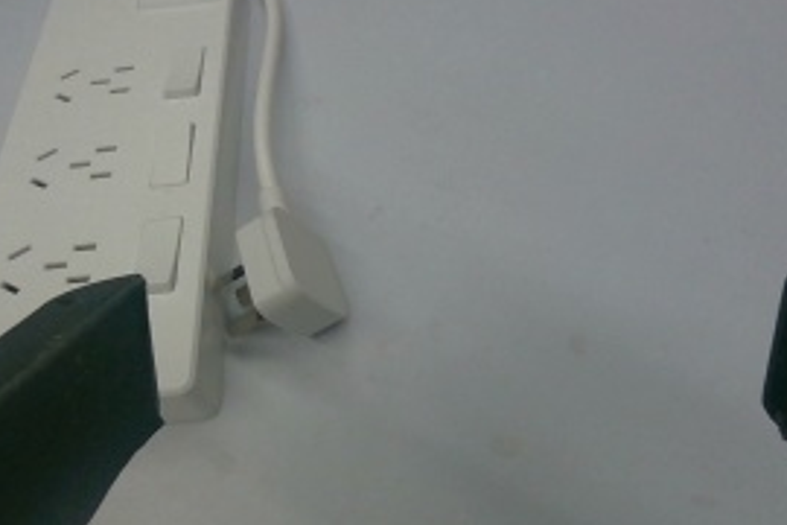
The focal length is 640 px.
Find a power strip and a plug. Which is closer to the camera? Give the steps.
Power strip: at (109, 205), depth: about 22.6 cm
Plug: at (284, 287), depth: about 19.3 cm
Compare the depths: 19.3 < 22.6
Closer to the camera: plug
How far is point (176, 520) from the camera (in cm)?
19.3
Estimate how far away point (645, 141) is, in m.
0.256
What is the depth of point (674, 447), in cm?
19.5
